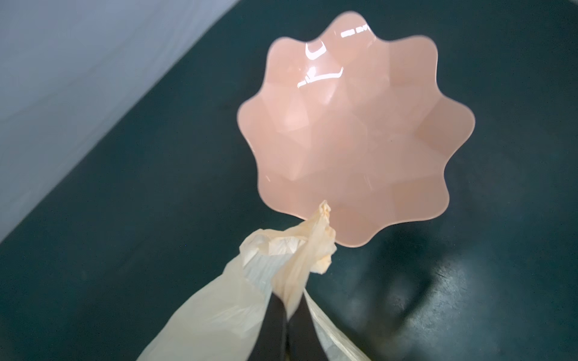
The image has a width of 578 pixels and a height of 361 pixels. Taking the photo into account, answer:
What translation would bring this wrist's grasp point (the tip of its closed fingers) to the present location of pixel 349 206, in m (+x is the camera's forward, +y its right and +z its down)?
(0.153, 0.077, -0.017)

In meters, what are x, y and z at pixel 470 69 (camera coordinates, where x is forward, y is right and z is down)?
(0.289, 0.263, -0.142)

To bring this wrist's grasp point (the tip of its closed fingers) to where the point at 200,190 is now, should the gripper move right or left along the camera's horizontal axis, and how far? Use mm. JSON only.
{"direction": "left", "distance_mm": 123}

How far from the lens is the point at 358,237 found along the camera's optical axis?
21.0cm

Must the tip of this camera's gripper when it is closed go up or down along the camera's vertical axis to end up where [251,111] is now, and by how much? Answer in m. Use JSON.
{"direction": "up", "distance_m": 0.123}

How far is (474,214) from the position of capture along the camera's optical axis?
0.847 feet

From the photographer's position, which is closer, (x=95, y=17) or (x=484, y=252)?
(x=95, y=17)

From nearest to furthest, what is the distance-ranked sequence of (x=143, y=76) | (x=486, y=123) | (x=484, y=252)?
1. (x=484, y=252)
2. (x=486, y=123)
3. (x=143, y=76)

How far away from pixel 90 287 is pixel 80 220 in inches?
3.58

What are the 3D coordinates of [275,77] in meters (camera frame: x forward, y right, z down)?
(0.251, -0.014, -0.114)

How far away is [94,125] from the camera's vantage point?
11.66 inches

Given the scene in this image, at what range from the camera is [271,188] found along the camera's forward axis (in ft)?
0.74

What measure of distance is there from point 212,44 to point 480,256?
470mm

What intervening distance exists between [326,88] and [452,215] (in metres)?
0.23

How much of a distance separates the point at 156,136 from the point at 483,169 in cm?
46.2

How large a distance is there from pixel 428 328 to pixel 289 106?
1.010 feet

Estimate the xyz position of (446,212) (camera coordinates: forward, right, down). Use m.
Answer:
(0.261, 0.206, 0.043)

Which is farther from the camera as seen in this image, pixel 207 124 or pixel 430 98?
pixel 207 124

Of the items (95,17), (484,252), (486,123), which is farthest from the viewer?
(486,123)

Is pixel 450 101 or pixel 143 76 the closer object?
pixel 450 101

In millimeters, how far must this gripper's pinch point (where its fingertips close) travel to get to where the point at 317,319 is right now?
193

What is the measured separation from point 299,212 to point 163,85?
0.952ft

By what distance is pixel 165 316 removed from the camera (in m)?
0.27

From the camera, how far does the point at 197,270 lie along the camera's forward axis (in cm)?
27.2

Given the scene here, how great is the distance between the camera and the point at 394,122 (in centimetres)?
26.4

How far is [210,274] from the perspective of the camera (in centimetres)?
27.0

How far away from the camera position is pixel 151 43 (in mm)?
287
